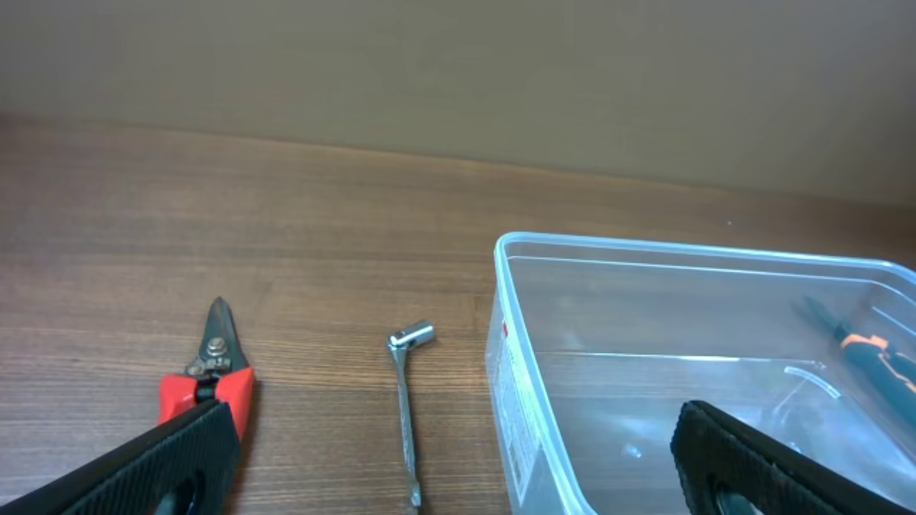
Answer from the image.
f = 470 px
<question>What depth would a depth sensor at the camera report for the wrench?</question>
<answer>327 millimetres</answer>
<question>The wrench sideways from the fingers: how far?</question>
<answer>left: 30 millimetres</answer>
